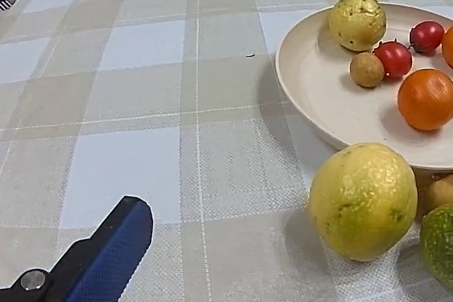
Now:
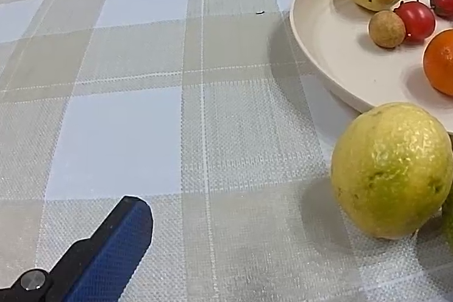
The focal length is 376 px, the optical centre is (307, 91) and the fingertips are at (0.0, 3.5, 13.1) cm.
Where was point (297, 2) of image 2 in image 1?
[284, 46]
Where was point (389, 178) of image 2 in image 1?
[355, 210]
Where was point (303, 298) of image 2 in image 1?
out of view
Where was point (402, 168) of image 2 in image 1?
[366, 200]
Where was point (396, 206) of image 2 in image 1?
[362, 233]
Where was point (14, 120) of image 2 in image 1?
[28, 155]
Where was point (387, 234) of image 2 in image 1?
[358, 257]
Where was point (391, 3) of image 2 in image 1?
[371, 44]
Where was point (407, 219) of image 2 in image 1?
[373, 244]
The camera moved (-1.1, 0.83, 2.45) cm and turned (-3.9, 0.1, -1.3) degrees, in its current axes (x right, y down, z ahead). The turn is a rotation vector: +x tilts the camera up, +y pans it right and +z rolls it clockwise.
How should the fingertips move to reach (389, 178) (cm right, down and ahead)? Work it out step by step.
In image 1: (355, 210)
Lens distortion: small
With the camera's turn undone = (355, 210) rotated by (3.9, -0.1, 1.3) degrees = (351, 183)
Disparity in x = 351 − 389 = -38 px
Pixels from centre = 351 − 307 = 44 px
Depth = (focal length × move right − pixels from centre × move ahead) / disparity = (376 × (-1.1) − 44 × 2.45) / (-38) = (-413.6 − 107.8) / (-38) = -521.4 / (-38) = 13.7 cm
Right of the camera ≈ 3.1 cm
Down from the camera ≈ 3.3 cm
From the fingertips = (right, down, depth) − fingertips = (3.1, 3.3, 13.7) − (0.0, 3.5, 13.1) = (3.1, -0.2, 0.6) cm
Would the fingertips close on that exact spot? maybe
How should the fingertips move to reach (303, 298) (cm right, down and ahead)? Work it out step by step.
In image 1: out of view, so can't triangulate
Depth ≈ 13.9 cm
Right of the camera ≈ -0.2 cm
Down from the camera ≈ 8.6 cm
From the fingertips = (right, down, depth) − fingertips = (-0.2, 8.6, 13.9) − (0.0, 3.5, 13.1) = (-0.2, 5.1, 0.8) cm
Would the fingertips close on that exact spot? no
